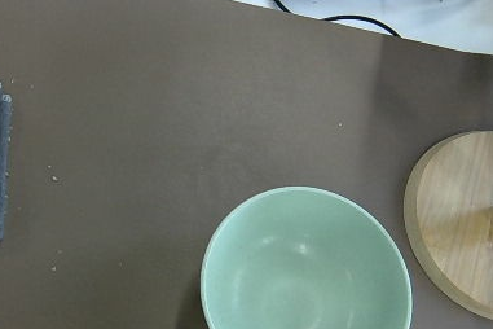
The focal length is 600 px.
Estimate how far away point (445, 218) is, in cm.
44.8
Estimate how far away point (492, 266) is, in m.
0.438
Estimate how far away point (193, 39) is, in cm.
49.4
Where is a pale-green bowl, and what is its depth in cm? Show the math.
Pixel: (307, 286)
Endpoints: (201, 294), (410, 294)
Apparent size = 410 - 201 = 209 px
True size ≈ 13.4 cm
Depth = focal length · true size / apparent size = 600 · 13.4 / 209 = 38.5 cm
